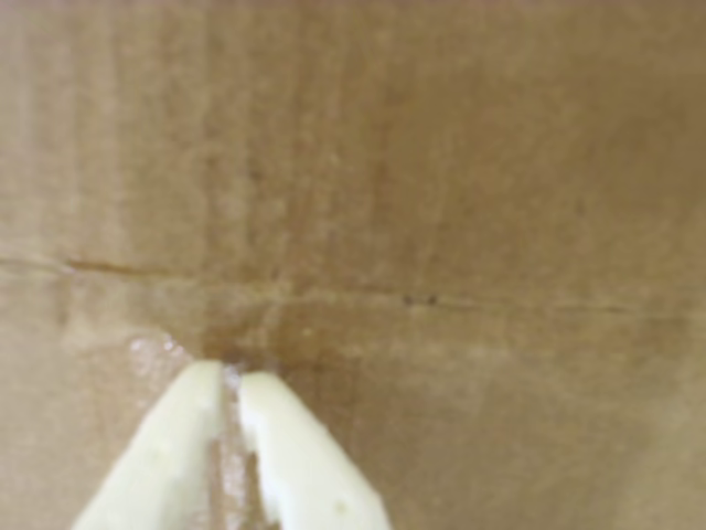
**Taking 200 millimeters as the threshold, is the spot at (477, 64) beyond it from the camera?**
No

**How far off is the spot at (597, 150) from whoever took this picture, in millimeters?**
Roughly 95 millimeters.

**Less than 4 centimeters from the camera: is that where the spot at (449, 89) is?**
No

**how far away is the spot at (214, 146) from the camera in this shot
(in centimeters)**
Around 9.2 centimeters.

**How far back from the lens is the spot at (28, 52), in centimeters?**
8.9 centimeters, roughly.

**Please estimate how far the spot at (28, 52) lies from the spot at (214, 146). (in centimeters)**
It comes to 1.9 centimeters.

